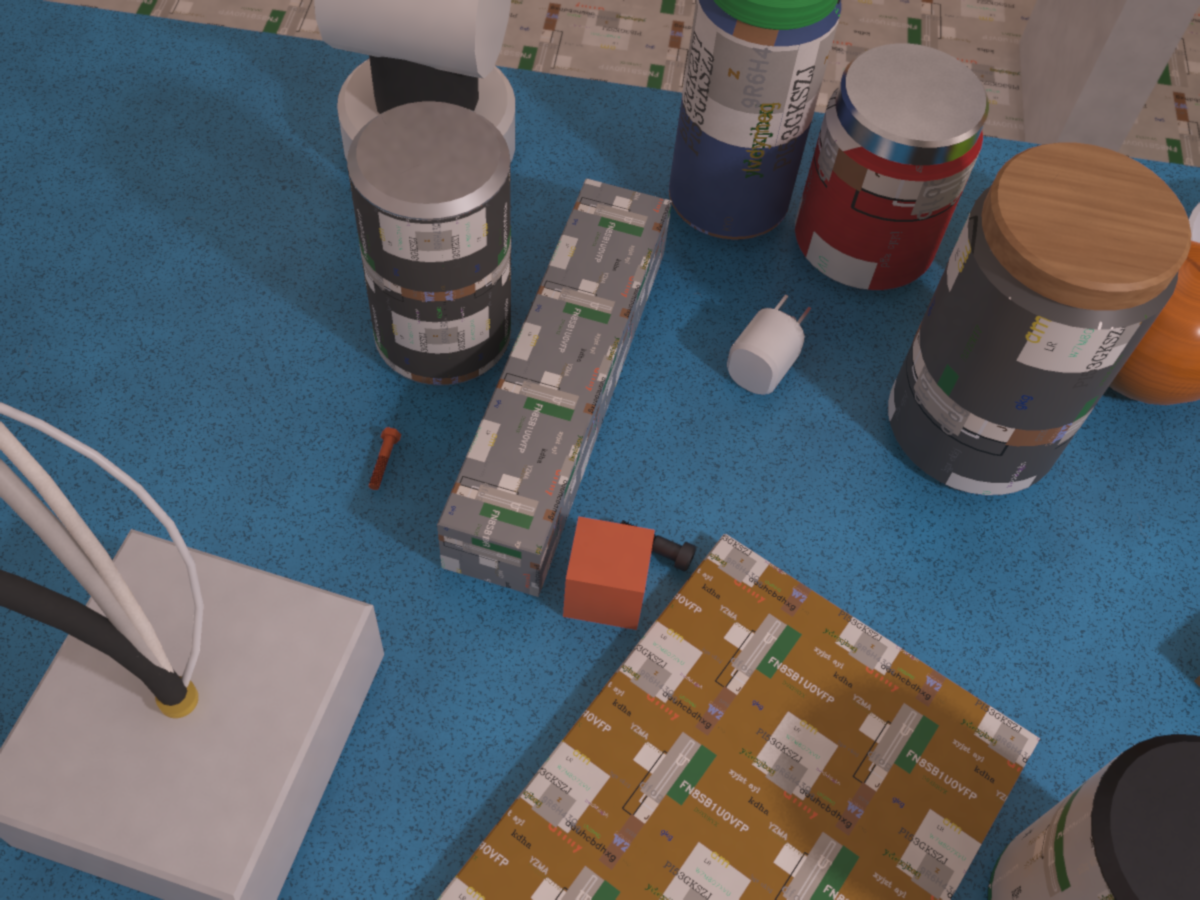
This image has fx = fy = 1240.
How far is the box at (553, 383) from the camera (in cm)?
54.1
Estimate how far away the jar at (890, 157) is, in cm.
58.0
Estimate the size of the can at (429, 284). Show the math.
True size ≈ 13.1 cm
Edges: (429, 102), (429, 384)
Size in the image = 384 − 102 = 282 px
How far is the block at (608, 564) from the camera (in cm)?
54.0
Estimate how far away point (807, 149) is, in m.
0.689
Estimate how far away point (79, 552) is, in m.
0.393
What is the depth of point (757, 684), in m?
0.506
